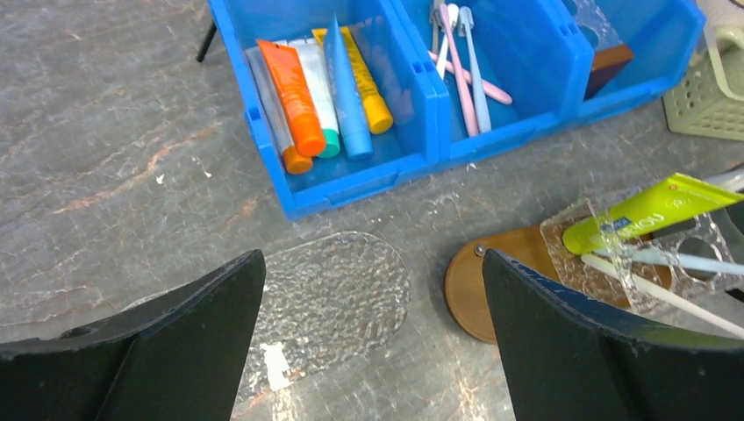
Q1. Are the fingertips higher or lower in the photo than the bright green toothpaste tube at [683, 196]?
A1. The fingertips are lower in the photo.

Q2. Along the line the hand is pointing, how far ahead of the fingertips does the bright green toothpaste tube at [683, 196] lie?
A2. The bright green toothpaste tube is 3.3 inches ahead.

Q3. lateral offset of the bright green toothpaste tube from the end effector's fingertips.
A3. Roughly 8.1 inches to the right.

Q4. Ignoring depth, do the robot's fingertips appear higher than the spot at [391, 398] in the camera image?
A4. Yes.

